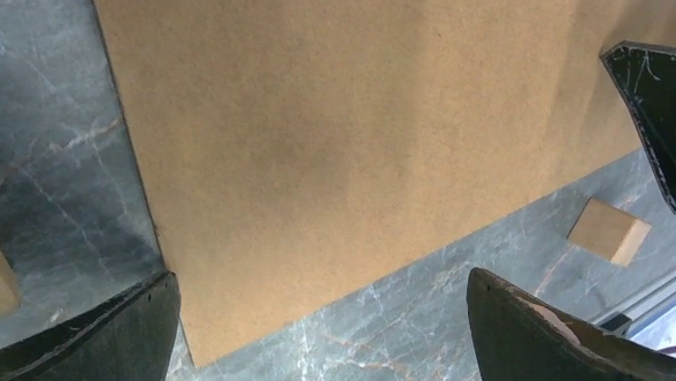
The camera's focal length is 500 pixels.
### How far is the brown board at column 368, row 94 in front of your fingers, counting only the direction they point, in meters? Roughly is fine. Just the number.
0.06

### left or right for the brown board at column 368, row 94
right

